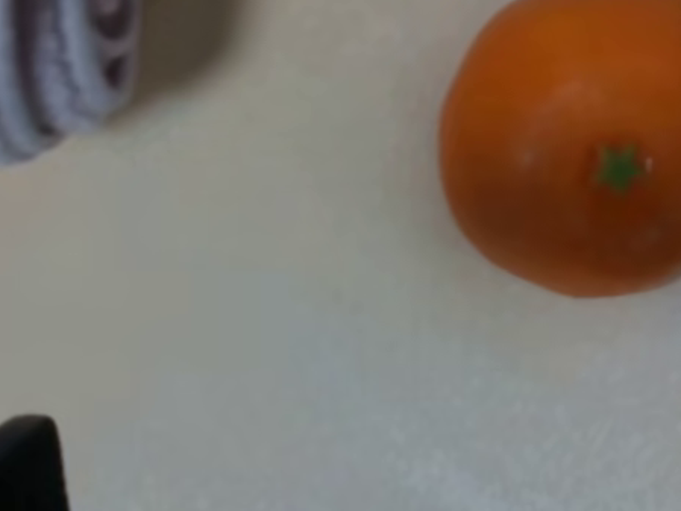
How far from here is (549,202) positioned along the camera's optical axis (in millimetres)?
197

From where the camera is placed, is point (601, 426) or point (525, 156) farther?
point (601, 426)

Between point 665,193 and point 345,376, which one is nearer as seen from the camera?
point 665,193

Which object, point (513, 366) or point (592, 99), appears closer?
point (592, 99)

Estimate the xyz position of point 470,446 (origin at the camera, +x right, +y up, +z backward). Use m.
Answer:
(0.038, -0.056, -0.267)

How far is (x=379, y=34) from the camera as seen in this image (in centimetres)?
24.0

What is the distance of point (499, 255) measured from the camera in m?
0.212

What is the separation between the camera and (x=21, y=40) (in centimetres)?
18.1

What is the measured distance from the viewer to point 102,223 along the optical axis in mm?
257

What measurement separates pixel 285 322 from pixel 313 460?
0.141ft

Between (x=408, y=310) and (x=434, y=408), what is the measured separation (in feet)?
0.101

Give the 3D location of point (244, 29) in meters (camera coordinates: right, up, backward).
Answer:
(-0.025, 0.059, -0.242)

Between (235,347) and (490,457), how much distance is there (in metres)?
0.081

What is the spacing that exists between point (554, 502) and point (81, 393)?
0.463ft

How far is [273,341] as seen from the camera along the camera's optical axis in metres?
0.263

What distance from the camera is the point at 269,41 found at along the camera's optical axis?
24.2 cm

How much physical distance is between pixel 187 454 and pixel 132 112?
0.099m

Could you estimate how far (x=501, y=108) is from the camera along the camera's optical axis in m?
0.198

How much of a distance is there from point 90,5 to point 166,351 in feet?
0.356

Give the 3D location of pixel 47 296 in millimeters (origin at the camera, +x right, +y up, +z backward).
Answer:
(-81, -11, -263)

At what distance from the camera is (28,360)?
0.268 meters
